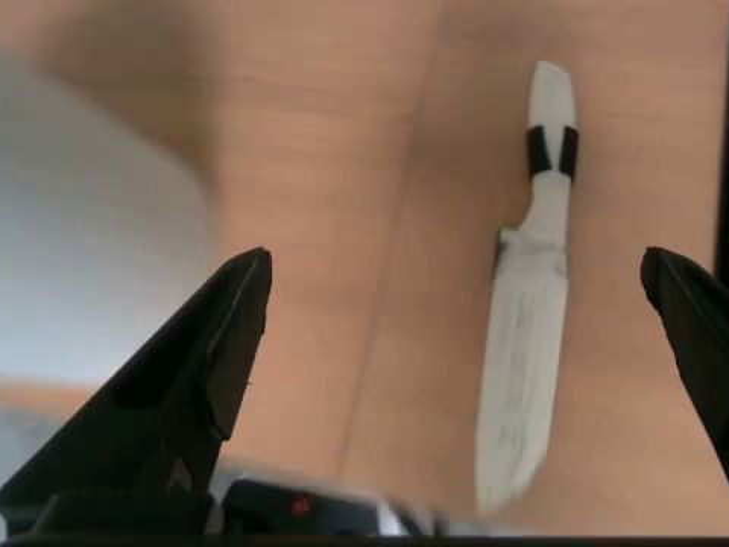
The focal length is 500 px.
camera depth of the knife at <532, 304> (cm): 29.8
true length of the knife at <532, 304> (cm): 28.8
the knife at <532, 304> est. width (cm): 4.6
